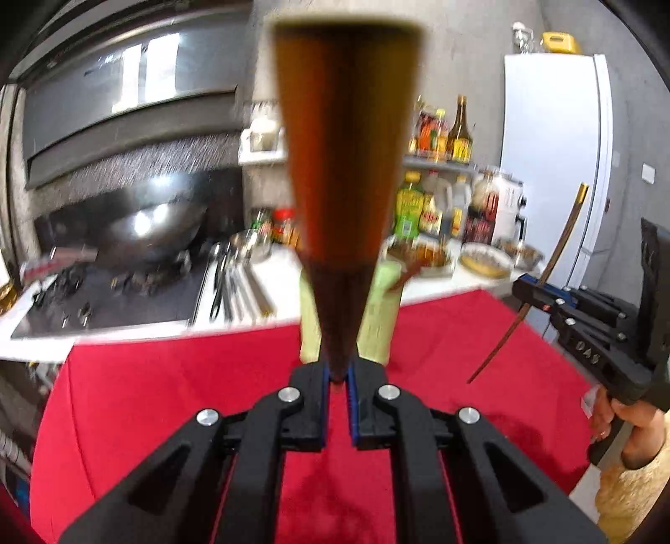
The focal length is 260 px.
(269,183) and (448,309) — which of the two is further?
(269,183)

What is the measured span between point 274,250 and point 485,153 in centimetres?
99.1

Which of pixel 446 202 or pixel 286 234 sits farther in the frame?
pixel 446 202

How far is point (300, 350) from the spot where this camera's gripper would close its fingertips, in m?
0.289

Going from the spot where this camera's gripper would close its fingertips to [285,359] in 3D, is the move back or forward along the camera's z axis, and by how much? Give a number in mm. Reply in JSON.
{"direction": "forward", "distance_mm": 261}

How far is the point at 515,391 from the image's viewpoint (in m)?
0.320

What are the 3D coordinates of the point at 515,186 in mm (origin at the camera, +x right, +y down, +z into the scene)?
(687, -364, 754)

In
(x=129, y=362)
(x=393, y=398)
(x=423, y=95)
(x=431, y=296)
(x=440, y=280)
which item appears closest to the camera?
(x=393, y=398)

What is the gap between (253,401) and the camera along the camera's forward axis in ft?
1.041

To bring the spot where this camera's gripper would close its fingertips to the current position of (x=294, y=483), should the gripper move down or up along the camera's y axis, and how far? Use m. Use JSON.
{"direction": "down", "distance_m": 0.189}

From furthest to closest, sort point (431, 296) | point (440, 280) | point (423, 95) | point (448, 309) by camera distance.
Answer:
point (423, 95), point (440, 280), point (431, 296), point (448, 309)

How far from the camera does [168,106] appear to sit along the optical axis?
0.494m

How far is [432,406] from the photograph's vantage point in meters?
0.316

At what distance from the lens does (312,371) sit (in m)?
0.093

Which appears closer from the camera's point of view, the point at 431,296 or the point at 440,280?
the point at 431,296

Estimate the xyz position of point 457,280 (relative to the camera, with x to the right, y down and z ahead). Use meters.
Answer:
(0.335, -0.003, 0.646)

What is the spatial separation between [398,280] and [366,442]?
0.829 feet

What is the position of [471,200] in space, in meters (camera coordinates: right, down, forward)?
(0.495, -0.296, 0.809)

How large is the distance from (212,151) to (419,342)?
743mm

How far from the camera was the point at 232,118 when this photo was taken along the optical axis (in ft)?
1.917

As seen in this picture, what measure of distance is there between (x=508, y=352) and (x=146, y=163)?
1.056 m

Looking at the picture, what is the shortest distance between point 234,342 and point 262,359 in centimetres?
6.6

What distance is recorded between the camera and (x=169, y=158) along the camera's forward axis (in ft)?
1.971

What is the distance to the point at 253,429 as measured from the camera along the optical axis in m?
0.061

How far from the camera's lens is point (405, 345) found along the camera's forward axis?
1.410ft

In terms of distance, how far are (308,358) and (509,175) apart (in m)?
0.965

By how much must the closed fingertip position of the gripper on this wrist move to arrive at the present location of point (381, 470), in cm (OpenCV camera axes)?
(5.5, 18.4, 10.7)
